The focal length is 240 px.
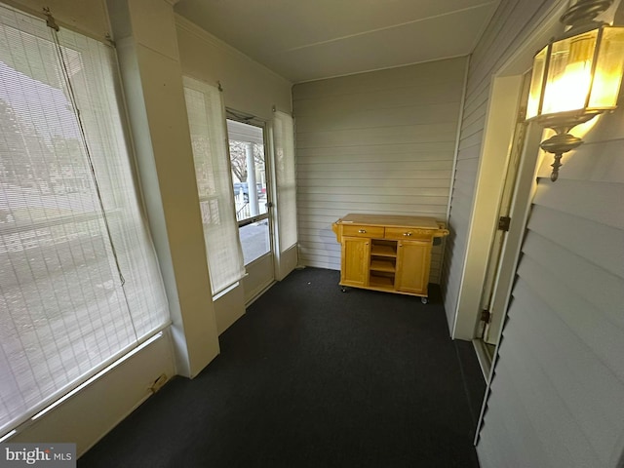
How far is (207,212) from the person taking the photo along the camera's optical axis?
1.94 metres

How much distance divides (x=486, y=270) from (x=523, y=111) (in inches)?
45.2

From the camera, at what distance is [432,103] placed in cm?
265

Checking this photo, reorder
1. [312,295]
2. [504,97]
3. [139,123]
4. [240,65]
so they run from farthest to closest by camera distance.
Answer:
[312,295] → [240,65] → [504,97] → [139,123]

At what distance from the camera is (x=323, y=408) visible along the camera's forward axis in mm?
1535

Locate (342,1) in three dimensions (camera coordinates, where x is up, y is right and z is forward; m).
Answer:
(1.52, 0.20, 1.58)

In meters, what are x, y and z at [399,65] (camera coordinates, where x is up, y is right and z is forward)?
(1.85, 0.96, 2.65)

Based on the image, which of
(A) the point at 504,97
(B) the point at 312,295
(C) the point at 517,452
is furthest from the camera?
(B) the point at 312,295

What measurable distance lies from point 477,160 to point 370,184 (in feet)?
4.36

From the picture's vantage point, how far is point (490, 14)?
5.65ft

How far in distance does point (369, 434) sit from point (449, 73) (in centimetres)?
324

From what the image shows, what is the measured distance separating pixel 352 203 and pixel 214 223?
1830 mm

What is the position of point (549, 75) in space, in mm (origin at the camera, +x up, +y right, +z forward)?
(484, 725, 737)

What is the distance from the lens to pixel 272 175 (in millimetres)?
2895

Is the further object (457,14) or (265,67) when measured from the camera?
(265,67)

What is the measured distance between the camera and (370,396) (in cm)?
161

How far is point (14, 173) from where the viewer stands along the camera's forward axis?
98 centimetres

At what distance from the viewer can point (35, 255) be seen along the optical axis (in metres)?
1.05

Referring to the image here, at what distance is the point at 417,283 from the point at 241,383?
199cm

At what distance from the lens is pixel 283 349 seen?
2.04 metres

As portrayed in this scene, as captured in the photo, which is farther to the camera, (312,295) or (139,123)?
(312,295)

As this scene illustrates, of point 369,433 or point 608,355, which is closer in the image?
point 608,355

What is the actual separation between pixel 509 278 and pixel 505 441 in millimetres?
1165
